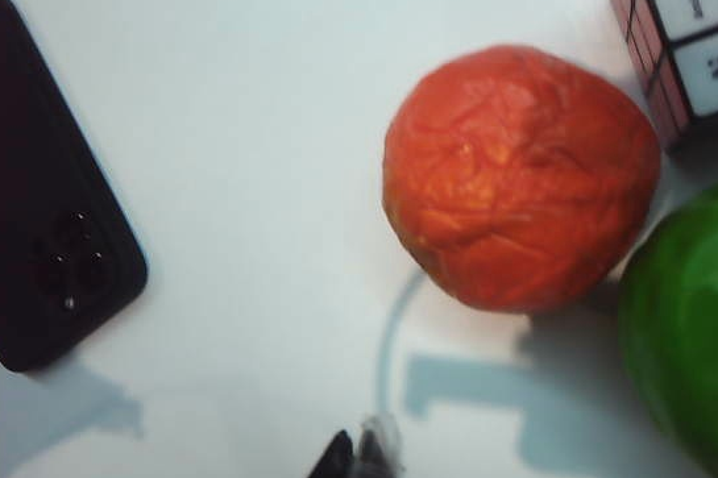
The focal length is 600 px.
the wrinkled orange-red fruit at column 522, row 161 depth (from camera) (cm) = 13.2
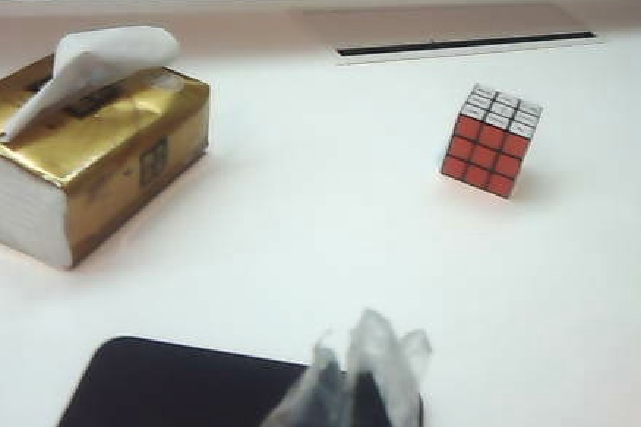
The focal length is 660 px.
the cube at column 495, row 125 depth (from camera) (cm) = 48.5
